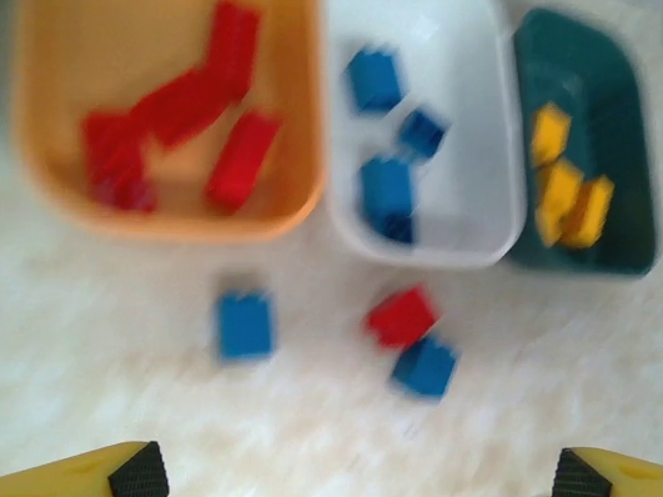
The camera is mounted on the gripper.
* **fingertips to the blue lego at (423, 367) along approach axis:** 22.9 cm
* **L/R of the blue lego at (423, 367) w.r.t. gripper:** right
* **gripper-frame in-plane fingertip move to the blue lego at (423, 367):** right 4.7 cm / down 13.6 cm
